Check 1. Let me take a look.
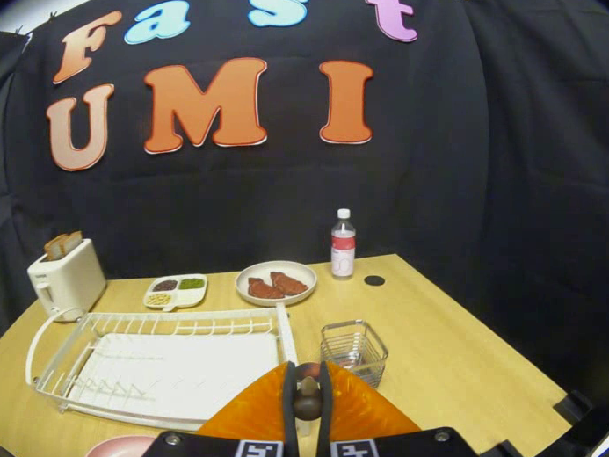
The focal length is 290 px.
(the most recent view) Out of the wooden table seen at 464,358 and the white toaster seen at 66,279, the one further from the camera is the white toaster.
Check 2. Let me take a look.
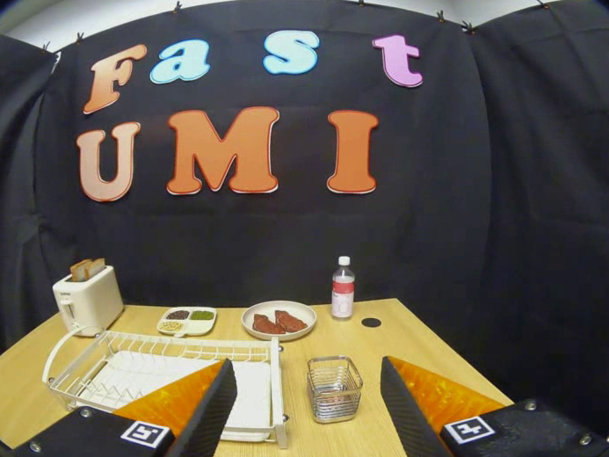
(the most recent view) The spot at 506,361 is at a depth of 727 millimeters.
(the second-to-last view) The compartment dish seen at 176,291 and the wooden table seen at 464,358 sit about 615 millimeters from each other.
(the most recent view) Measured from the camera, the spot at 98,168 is 759 millimeters away.
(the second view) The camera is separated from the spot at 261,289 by 862 millimeters.
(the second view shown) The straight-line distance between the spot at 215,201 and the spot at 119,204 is 332 millimeters.
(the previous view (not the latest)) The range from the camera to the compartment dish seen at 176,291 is 606 millimeters.
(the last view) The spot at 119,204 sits 787 millimeters from the camera.
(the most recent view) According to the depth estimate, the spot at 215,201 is 817 millimeters from the camera.
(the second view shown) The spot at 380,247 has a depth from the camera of 885 millimeters.
